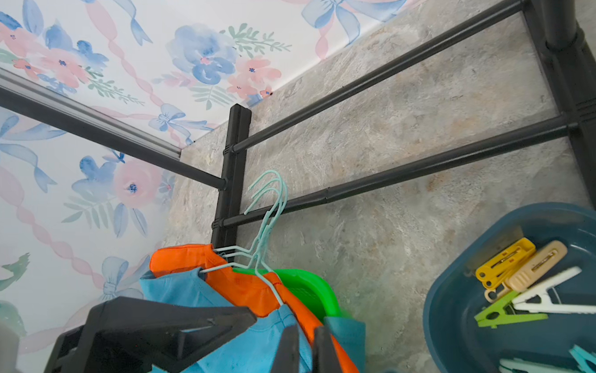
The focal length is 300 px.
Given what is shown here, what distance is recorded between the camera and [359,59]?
516 mm

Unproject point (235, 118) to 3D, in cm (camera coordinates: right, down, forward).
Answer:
(-14.0, -14.4, 67.9)

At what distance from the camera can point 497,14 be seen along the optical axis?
333mm

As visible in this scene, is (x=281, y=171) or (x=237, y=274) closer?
(x=237, y=274)

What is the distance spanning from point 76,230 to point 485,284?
2.854 ft

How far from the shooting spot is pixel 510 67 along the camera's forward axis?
1.106 feet

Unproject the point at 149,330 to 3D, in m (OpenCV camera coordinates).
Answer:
(-0.078, 0.071, 0.166)

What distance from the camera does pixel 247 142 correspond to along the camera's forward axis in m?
0.622

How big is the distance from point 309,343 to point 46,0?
69.3cm

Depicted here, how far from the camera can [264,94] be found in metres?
0.715

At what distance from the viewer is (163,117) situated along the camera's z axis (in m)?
0.832

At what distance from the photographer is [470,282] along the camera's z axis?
287 mm

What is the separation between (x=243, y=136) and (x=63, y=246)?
0.494m

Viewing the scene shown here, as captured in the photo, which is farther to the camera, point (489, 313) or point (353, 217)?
point (353, 217)

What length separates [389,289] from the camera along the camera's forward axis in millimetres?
363

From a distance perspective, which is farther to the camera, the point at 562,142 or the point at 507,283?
the point at 562,142

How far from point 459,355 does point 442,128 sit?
0.789 feet
